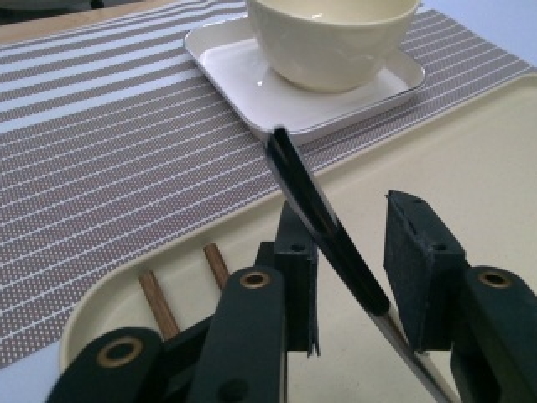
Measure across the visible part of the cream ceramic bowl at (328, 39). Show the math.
Actual span ≈ 9.1 cm
Opposite edges: (260, 46), (396, 46)
Span in the image = 396 - 260 = 136 px
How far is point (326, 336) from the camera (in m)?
0.161
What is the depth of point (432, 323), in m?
0.080
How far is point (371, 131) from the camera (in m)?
0.255
